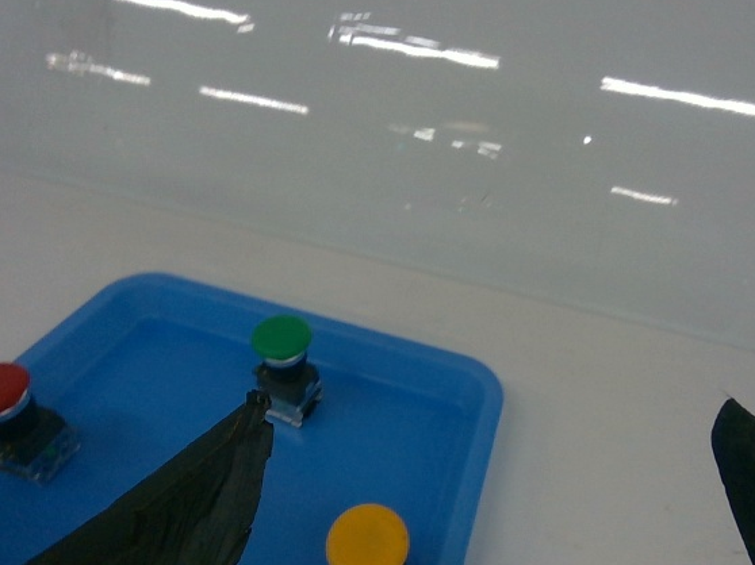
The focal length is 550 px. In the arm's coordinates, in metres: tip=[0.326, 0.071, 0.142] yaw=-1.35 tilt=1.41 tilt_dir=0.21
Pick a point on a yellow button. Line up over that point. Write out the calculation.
Yellow button: at (368, 546)
Where the gripper would land: below the image
Error right in the image ≈ -0.030 m
Error up in the image ≈ 0.058 m
Image right, in the arm's axes = (cos(yaw), sin(yaw)) = (cos(-1.35), sin(-1.35)) = (0.219, -0.976)
Image up, in the arm's axes = (-sin(yaw), cos(yaw)) = (0.976, 0.219)
Move = error right · image right + error up · image up = -0.030 · (0.219, -0.976) + 0.058 · (0.976, 0.219) = (0.050, 0.042) m
Target = tip + move = (0.326, 0.071) + (0.050, 0.042) = (0.376, 0.113) m
Length of the move = √(0.050² + 0.042²) = 0.065 m
Lined up to begin with (within 0.02 m)? 0.065 ≥ 0.02, so no
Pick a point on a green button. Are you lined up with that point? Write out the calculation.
Green button: at (283, 337)
Where the gripper would land: below the image
Error right in the image ≈ -0.099 m
Error up in the image ≈ 0.187 m
Image right, in the arm's axes = (cos(yaw), sin(yaw)) = (cos(-1.35), sin(-1.35)) = (0.219, -0.976)
Image up, in the arm's axes = (-sin(yaw), cos(yaw)) = (0.976, 0.219)
Move = error right · image right + error up · image up = -0.099 · (0.219, -0.976) + 0.187 · (0.976, 0.219) = (0.161, 0.138) m
Target = tip + move = (0.326, 0.071) + (0.161, 0.138) = (0.487, 0.209) m
Length of the move = √(0.161² + 0.138²) = 0.212 m
Lined up (within 0.02 m)? 0.212 ≥ 0.02, so no
